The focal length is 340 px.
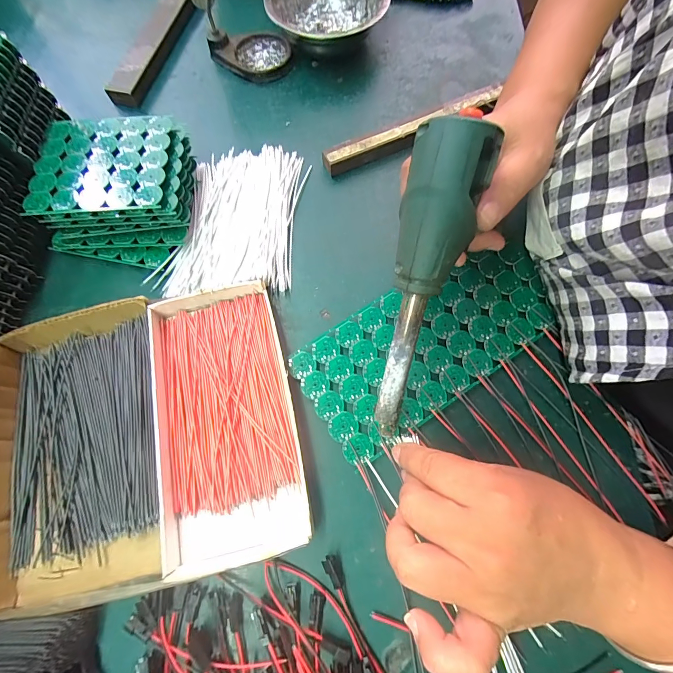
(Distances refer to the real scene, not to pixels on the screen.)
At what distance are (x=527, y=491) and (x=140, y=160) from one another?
1.168ft

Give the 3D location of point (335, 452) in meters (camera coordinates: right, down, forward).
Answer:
(-0.001, 0.085, 0.252)

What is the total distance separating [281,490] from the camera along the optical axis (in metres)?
0.23

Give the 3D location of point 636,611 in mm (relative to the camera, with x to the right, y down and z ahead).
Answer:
(142, 130, 163)

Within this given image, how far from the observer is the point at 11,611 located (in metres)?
0.21

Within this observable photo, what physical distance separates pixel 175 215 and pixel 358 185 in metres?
0.17

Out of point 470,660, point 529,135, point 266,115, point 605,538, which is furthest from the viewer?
point 266,115

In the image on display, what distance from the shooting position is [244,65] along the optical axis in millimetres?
369

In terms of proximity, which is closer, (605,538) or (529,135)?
(605,538)

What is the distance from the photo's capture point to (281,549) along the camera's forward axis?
20.9 cm

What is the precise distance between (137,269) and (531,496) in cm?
32.7

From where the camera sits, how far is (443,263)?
182mm

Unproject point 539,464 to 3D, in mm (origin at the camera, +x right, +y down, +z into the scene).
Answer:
(142, 90, 241)

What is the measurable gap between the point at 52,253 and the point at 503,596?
408 millimetres

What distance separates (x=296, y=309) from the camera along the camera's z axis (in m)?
0.29

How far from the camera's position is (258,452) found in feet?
0.77

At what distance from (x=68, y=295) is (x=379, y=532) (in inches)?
12.46

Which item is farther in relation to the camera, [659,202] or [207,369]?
[207,369]

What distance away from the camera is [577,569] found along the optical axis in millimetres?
163

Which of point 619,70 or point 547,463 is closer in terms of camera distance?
point 619,70

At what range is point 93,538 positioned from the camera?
22.4cm

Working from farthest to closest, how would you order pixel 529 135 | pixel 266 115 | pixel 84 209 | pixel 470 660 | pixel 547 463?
pixel 266 115 → pixel 84 209 → pixel 547 463 → pixel 529 135 → pixel 470 660

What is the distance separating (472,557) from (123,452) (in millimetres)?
225
